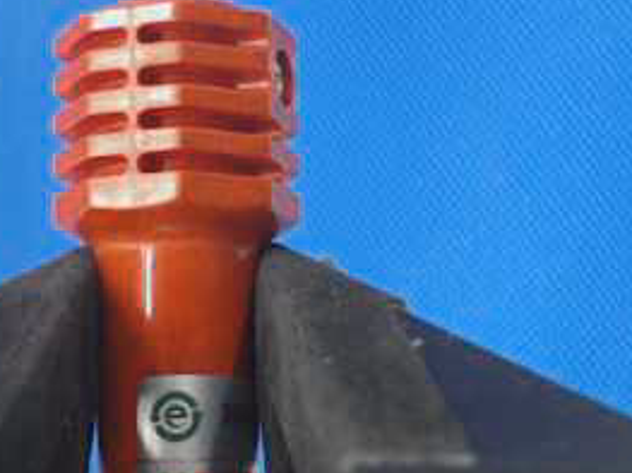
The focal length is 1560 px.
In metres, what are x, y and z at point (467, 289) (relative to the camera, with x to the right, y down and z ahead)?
(0.026, 0.009, 0.275)

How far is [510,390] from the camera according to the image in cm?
10.4

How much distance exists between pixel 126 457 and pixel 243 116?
0.035m

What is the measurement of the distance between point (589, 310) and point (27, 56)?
0.361 feet

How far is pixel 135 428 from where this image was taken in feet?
0.496

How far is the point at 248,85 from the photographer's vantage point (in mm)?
156

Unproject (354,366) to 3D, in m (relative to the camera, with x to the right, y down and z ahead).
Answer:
(0.003, 0.009, 0.110)

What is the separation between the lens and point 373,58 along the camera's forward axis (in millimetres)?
279

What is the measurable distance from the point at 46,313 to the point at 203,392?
3.1 cm

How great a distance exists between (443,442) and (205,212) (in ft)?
0.208

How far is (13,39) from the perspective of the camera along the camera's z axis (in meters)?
0.283

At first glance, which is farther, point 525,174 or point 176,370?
point 525,174

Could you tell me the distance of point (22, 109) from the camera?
282mm

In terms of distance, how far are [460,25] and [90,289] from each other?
14.7cm

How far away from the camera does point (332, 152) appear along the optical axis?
278 millimetres

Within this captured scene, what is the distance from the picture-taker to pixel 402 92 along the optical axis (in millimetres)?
278

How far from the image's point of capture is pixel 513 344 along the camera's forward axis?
274 mm

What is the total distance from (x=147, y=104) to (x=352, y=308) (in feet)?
0.118

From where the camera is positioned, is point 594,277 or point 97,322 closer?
point 97,322

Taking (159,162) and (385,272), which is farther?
(385,272)

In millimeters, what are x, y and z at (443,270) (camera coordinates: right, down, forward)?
(22, 6, 275)
